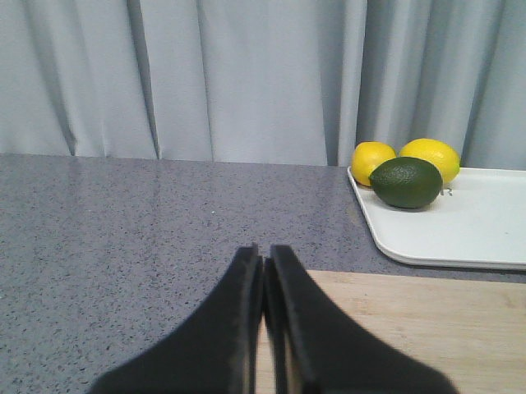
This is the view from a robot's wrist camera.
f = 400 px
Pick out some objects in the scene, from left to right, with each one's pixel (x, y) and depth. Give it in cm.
white curtain: [299, 81]; 61.7 cm
yellow lemon: [366, 157]; 56.2 cm
dark green avocado: [403, 182]; 49.0 cm
yellow lemon: [438, 153]; 55.9 cm
light wooden board: [473, 332]; 30.1 cm
white tray: [479, 221]; 49.5 cm

